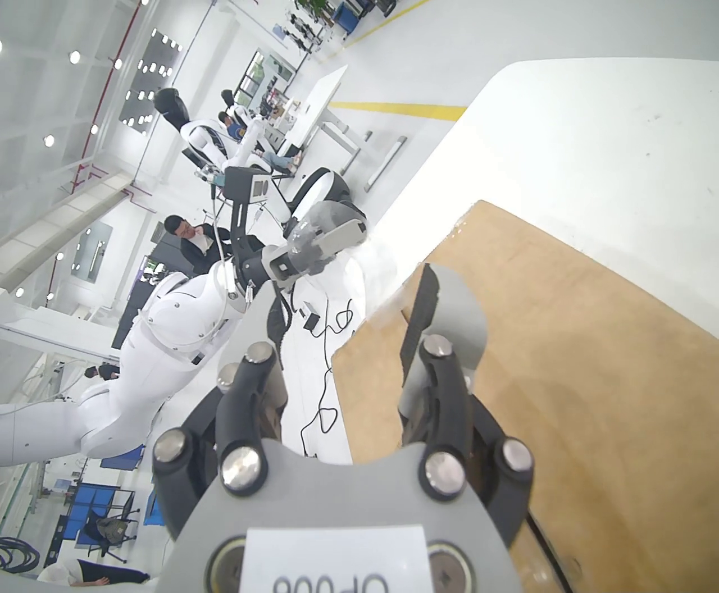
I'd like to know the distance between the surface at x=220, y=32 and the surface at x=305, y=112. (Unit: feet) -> approximately 18.0 feet
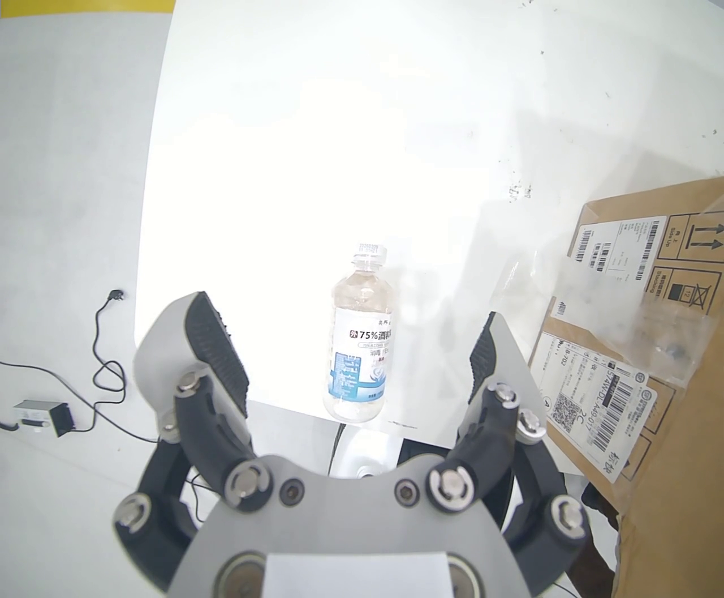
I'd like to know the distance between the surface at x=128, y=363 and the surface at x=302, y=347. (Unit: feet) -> approximately 3.7 feet
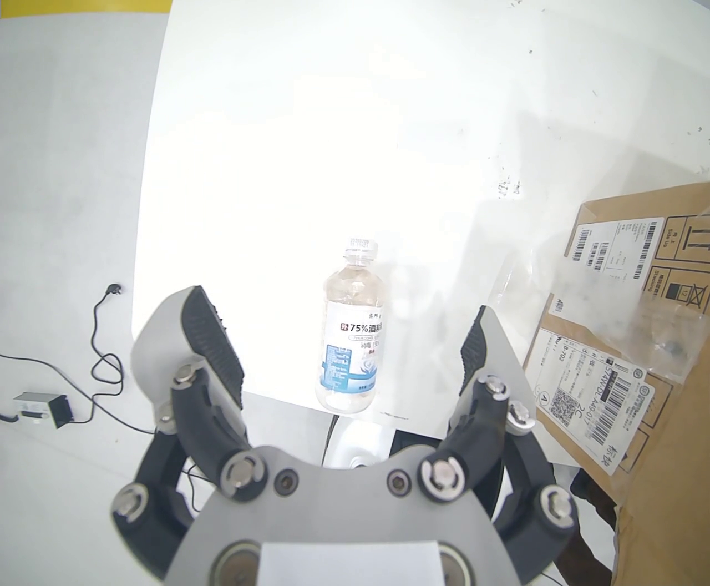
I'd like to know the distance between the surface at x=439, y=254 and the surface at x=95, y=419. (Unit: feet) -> approximately 5.2 feet
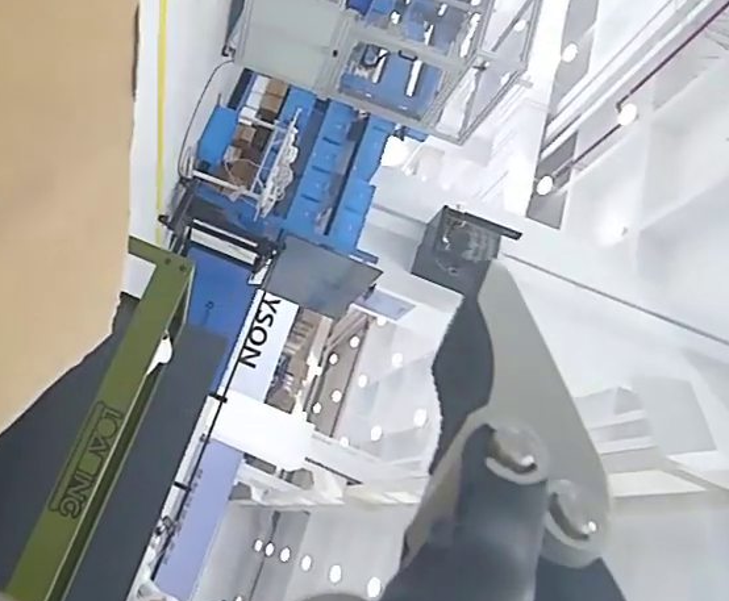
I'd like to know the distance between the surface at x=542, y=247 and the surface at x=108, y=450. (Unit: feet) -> approximately 17.5 feet
